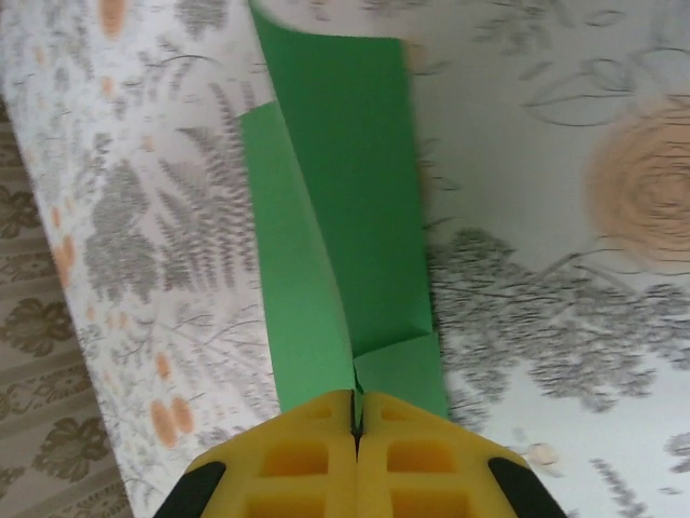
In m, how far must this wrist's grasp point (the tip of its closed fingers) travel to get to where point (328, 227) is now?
0.055

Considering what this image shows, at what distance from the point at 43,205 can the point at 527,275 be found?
1.621 feet

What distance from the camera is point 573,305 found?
0.124m

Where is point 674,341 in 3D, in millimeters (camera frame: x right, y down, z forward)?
(86, 22, 110)

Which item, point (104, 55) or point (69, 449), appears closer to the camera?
point (104, 55)

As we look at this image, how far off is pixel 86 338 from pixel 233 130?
0.330m

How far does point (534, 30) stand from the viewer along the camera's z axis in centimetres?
11.8

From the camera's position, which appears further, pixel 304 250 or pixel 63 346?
pixel 63 346

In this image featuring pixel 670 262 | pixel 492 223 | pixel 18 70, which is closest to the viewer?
pixel 670 262

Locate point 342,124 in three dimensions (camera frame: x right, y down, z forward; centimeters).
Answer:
(-0.2, -4.1, 12.7)

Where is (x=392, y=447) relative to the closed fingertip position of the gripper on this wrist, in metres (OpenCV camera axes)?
(0.006, -0.003, -0.023)

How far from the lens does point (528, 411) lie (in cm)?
13.8

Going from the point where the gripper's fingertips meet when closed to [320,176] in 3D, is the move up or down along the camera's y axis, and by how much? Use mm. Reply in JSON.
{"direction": "up", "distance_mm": 59}

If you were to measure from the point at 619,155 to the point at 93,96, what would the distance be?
349 millimetres

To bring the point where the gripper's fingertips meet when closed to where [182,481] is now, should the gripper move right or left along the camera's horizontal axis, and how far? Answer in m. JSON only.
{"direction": "left", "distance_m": 0.026}

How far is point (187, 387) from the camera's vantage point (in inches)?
11.67

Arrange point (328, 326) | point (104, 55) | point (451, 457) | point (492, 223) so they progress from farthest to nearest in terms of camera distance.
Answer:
point (104, 55) → point (328, 326) → point (492, 223) → point (451, 457)

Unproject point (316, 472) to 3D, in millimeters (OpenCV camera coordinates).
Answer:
(-6, 37, 73)

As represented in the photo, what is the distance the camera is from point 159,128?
26.0 cm

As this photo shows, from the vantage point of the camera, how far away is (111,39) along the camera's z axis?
28.1cm

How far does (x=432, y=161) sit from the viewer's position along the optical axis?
0.478ft

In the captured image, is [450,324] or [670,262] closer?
[670,262]

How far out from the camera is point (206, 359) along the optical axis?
271mm

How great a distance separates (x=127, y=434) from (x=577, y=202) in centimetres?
42.8

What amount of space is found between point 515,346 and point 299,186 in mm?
110

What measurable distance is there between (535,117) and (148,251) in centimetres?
26.8

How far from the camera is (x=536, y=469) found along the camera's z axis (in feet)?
0.460
